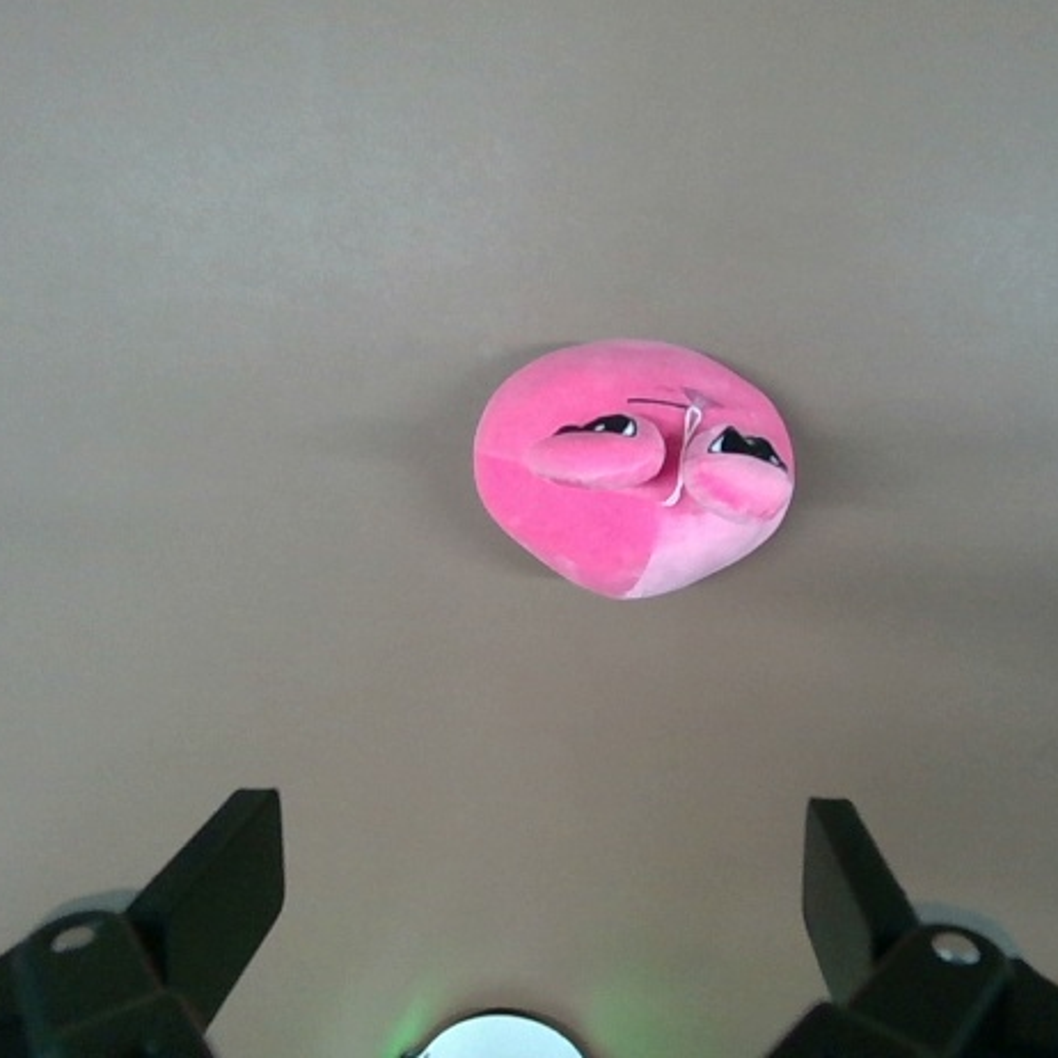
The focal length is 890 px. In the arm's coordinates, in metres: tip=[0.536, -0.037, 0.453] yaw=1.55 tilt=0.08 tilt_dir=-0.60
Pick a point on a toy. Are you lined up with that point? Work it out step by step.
Toy: pixel (635, 466)
Going straight down, the gripper lands at: (605, 545)
Offset right in the image ≈ 0.016 m
Offset up in the image ≈ 0.048 m
Image right, in the arm's axes = (cos(yaw), sin(yaw)) = (cos(1.55), sin(1.55)) = (0.021, 1.000)
Image up, in the arm's axes = (-sin(yaw), cos(yaw)) = (-1.000, 0.021)
Move = offset right * image right + offset up * image up = 0.016 * (0.021, 1.000) + 0.048 * (-1.000, 0.021) = (-0.048, 0.017) m
Target = tip + move = (0.536, -0.037) + (-0.048, 0.017) = (0.488, -0.020) m
Distance to move = sqrt((-0.048)^2 + 0.017^2) = 0.051 m
Lined up (within 0.02 m)? 0.051 >= 0.02, so no
